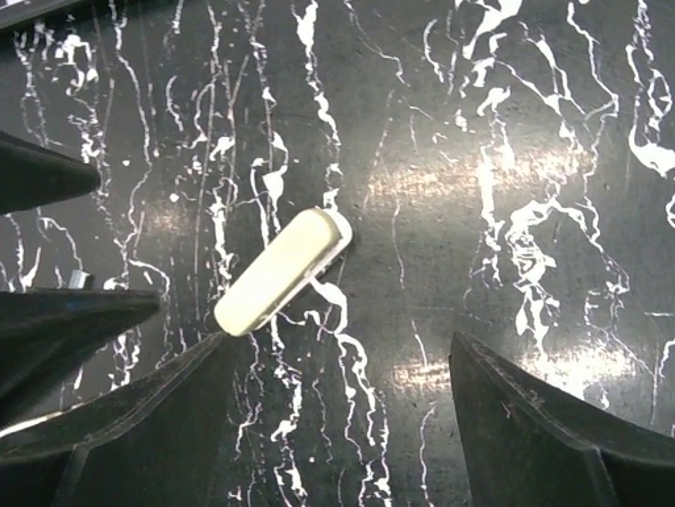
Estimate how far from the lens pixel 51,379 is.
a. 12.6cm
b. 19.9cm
b
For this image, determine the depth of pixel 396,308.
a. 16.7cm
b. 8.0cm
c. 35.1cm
c
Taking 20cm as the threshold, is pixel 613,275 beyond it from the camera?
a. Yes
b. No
a
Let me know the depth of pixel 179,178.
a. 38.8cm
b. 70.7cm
a
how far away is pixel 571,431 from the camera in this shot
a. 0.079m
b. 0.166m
a
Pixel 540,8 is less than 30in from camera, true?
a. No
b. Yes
b
